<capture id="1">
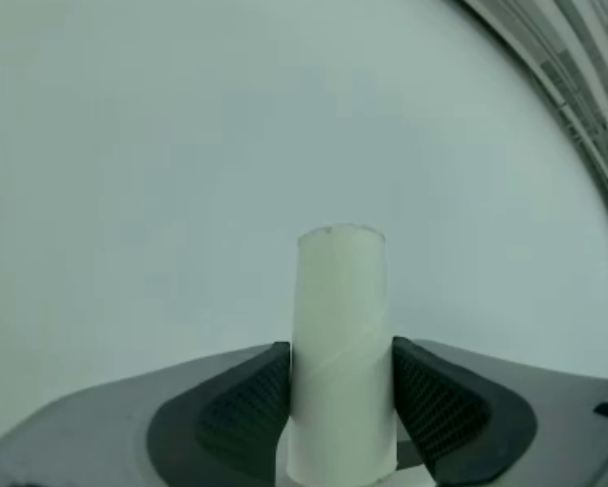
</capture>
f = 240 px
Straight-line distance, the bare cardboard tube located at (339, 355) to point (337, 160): 21.8 cm.
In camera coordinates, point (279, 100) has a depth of 25.4 cm.
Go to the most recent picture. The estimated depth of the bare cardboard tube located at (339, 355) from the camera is 10.1 cm.
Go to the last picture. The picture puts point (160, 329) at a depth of 17.8 cm.
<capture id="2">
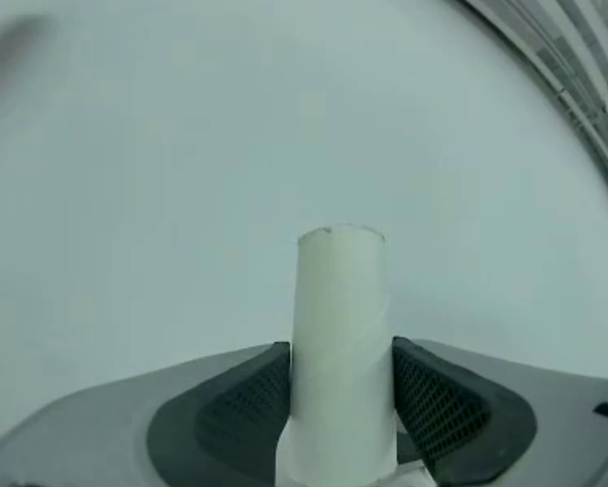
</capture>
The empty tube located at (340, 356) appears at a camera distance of 10.0 cm.
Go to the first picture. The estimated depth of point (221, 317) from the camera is 19.6 cm.
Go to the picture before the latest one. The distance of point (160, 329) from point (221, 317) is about 5.0 cm.
